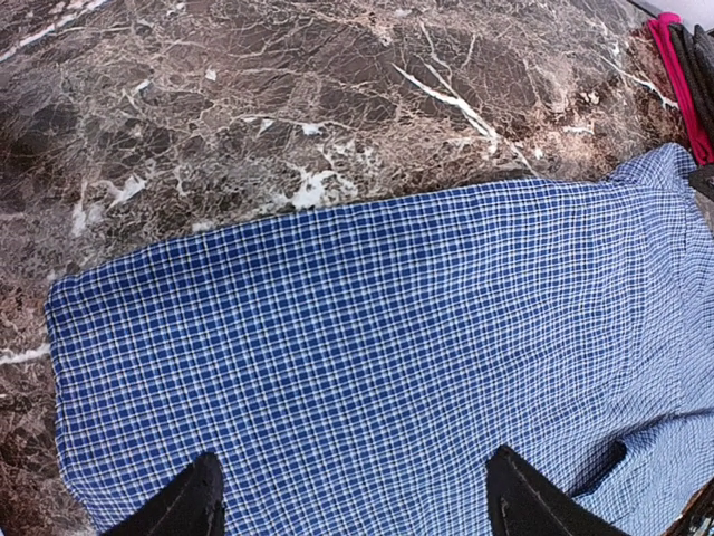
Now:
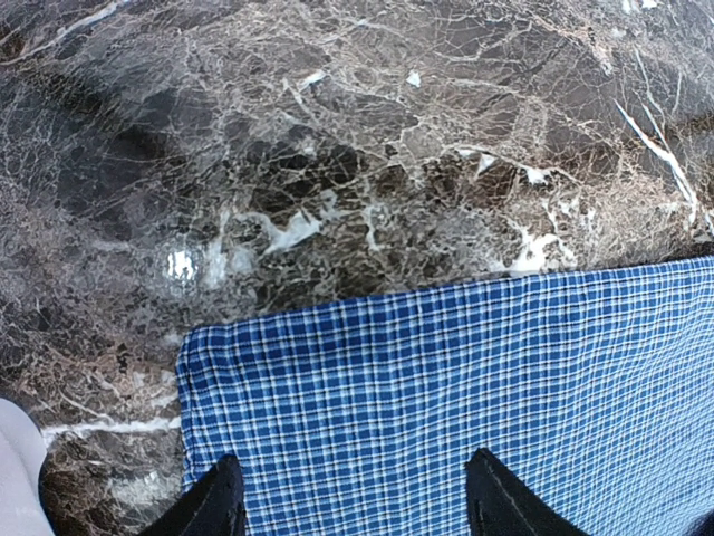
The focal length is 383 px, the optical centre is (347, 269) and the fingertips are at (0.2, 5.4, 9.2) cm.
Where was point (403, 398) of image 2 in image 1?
[202, 316]
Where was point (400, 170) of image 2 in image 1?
[199, 138]
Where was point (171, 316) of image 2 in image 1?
[50, 260]
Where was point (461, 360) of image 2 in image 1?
[245, 282]
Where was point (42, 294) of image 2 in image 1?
out of view
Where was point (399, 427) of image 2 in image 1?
[205, 341]
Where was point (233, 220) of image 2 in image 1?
[89, 187]
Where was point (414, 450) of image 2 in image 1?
[224, 363]
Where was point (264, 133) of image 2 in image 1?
[109, 127]
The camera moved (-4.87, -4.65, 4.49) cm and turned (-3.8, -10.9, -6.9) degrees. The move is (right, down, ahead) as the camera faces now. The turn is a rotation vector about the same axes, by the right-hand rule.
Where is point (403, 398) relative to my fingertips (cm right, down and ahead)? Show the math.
Same point in image 1: (202, 316)
Lens distortion: small
With the camera's turn undone = (202, 316) rotated by (3.8, 10.9, 6.9) degrees = (278, 276)
Shift in x = 278 − 403 = -125 px
Pixels from centre = 278 − 347 = -69 px
Depth = (focal length × move right − pixels from centre × move ahead) ÷ shift = (383 × (-4.87) − (-69) × 4.49) ÷ (-125) = (-1865.21 − (-309.81)) ÷ (-125) = -1555.4 ÷ (-125) = 12.4 cm
Right of the camera ≈ 1.9 cm
Down from the camera ≈ 4.4 cm
From the fingertips = (right, down, depth) − fingertips = (1.9, 4.4, 12.4) − (0.2, 5.4, 9.2) = (1.7, -1.0, 3.2) cm
If I closed now, would that point be between the fingertips? no
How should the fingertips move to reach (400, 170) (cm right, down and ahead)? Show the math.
Same point in image 1: (199, 138)
Lens distortion: too large to triangulate
Estimated depth ≈ 13.0 cm
Right of the camera ≈ 1.9 cm
Down from the camera ≈ -3.5 cm
From the fingertips = (right, down, depth) − fingertips = (1.9, -3.5, 13.0) − (0.2, 5.4, 9.2) = (1.7, -8.9, 3.8) cm
If I closed now, would that point be between the fingertips? no
